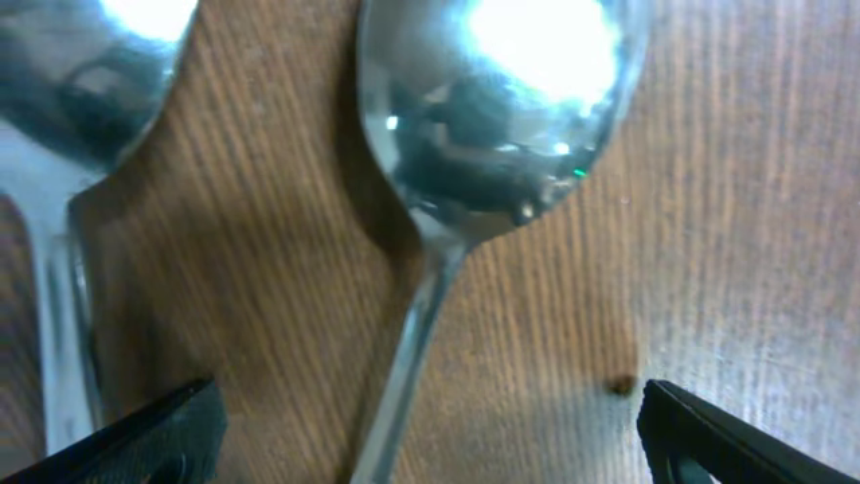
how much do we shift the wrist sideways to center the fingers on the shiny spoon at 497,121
Right 1.1 cm
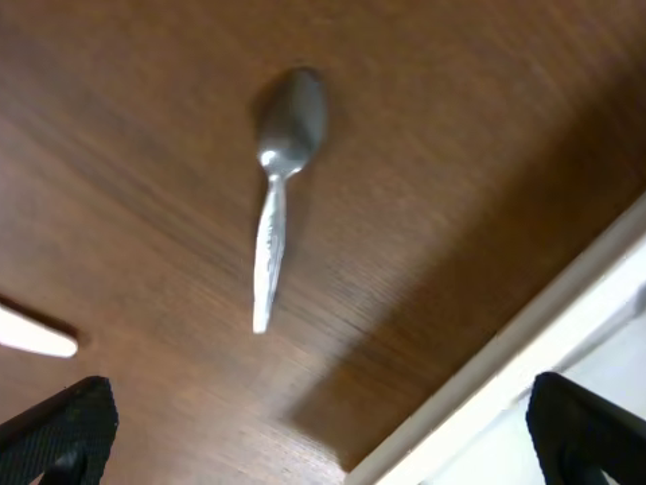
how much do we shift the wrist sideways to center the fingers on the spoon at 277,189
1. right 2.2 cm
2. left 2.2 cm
2. left 2.2 cm
